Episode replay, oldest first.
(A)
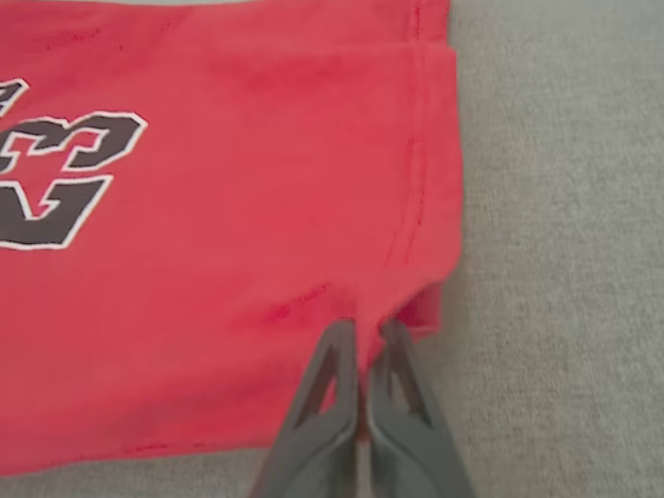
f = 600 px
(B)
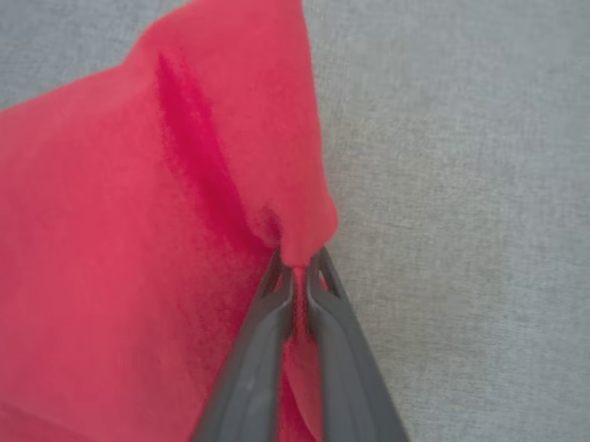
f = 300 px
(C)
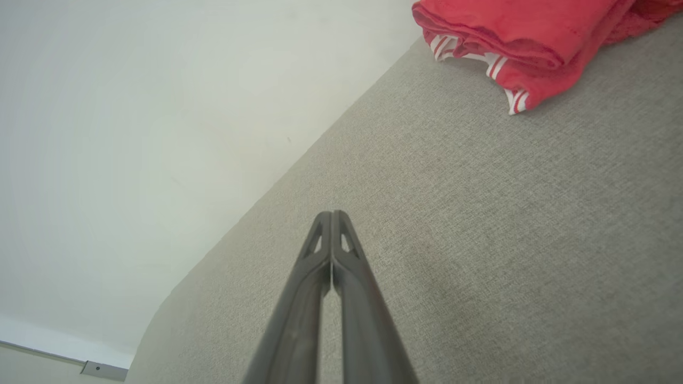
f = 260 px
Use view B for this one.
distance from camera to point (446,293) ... 5.5 inches.
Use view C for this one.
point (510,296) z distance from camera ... 5.5 inches.
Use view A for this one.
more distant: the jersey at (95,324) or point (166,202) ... Point (166,202).
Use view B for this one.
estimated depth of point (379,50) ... 6.4 inches.
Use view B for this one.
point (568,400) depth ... 5.2 inches.
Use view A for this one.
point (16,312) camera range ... 8.3 inches.
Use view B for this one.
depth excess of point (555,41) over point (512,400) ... 1.4 inches.
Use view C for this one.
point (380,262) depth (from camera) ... 8.2 inches.
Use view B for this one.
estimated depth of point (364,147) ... 5.9 inches.
